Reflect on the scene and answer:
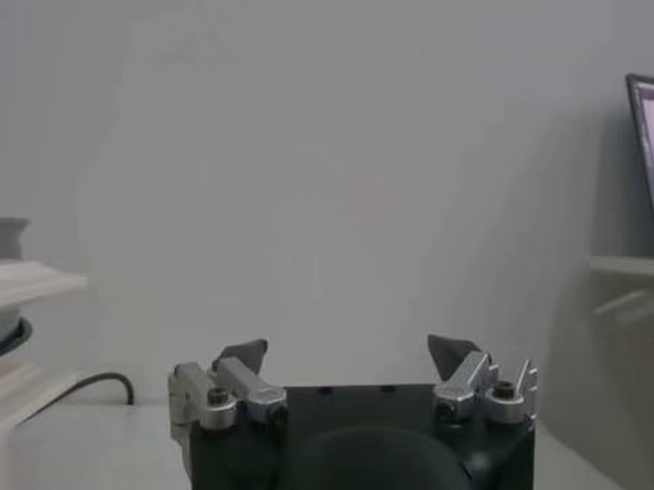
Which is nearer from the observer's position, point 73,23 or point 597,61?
point 73,23

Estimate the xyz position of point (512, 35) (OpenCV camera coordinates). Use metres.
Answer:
(0.250, -0.282, 0.586)

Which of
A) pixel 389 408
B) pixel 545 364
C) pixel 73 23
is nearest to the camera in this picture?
pixel 389 408

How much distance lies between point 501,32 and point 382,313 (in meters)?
0.408

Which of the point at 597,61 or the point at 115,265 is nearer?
the point at 115,265

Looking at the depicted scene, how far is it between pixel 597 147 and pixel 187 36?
0.565m

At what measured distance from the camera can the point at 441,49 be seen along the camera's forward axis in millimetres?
574

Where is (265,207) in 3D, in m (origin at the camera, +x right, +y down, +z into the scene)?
(-0.076, -0.047, 0.551)

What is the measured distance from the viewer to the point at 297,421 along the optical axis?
0.478ft

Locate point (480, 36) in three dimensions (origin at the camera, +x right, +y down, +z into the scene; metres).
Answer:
(0.204, -0.277, 0.581)

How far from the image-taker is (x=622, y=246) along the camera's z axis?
0.607m

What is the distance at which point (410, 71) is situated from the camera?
0.570 meters

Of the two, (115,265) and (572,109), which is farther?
(572,109)

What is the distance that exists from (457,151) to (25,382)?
20.45 inches

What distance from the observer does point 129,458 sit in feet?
1.363

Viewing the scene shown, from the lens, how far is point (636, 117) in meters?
0.547

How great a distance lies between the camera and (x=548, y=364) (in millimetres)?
595

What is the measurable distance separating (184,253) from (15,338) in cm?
28.9

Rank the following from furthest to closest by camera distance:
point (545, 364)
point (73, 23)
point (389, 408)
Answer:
point (545, 364), point (73, 23), point (389, 408)

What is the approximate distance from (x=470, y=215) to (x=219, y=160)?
0.333 metres

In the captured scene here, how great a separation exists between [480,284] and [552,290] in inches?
4.19

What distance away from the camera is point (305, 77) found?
55.4 cm

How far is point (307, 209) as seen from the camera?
0.557 metres
